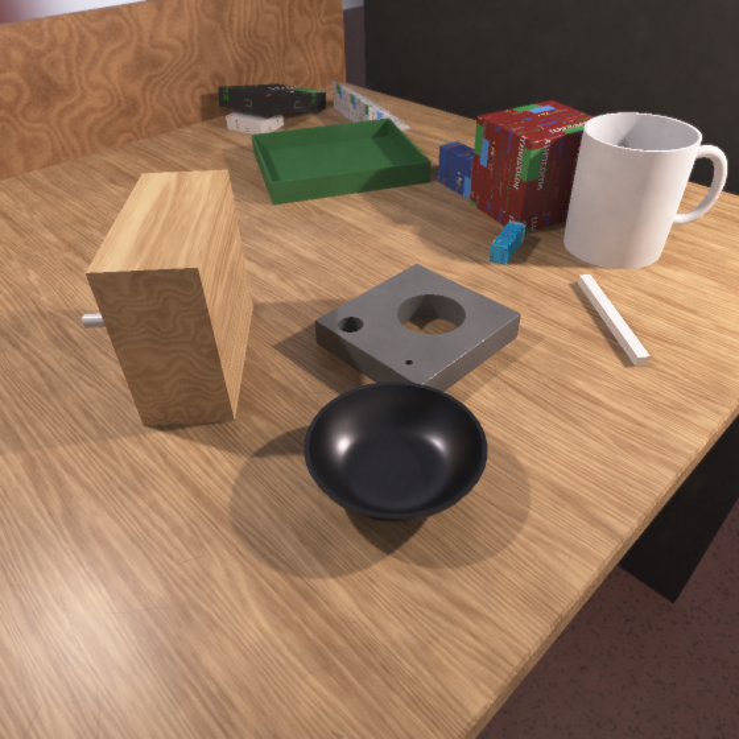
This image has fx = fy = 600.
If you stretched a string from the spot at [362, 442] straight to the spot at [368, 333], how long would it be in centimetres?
9.4 centimetres
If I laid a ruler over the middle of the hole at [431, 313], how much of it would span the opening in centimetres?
5.3 centimetres
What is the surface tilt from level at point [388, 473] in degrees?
0°
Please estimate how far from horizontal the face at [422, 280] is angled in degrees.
0°
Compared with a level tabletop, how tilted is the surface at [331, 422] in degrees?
58°
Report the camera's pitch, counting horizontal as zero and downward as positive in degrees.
41°
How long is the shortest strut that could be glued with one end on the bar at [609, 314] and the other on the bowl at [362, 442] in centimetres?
15.3 centimetres
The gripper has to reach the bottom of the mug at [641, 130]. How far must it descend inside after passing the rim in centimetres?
10.5 centimetres
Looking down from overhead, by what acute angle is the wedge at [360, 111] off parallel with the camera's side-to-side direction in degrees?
67°
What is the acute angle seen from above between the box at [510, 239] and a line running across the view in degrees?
61°
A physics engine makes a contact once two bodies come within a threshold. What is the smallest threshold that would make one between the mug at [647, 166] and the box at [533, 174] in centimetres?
1.2 centimetres
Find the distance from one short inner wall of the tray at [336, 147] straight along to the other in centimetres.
17.8 centimetres
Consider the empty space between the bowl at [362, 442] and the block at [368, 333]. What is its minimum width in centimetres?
0.7 centimetres
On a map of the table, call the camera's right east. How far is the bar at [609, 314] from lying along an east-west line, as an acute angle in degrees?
84°
